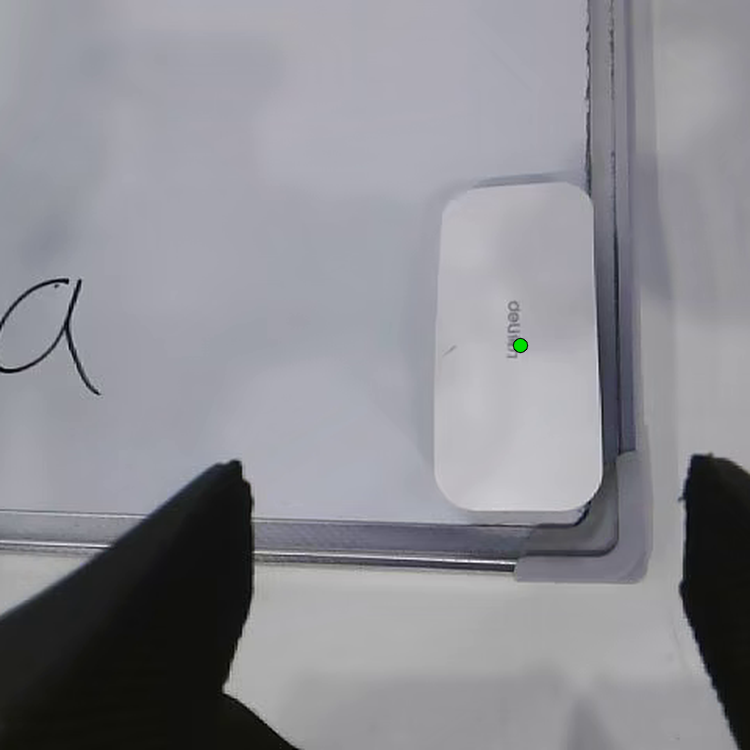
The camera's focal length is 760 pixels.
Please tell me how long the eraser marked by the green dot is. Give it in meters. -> Around 0.142 meters
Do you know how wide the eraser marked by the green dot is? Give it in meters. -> Around 0.067 meters
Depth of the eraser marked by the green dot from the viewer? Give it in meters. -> Around 0.316 meters
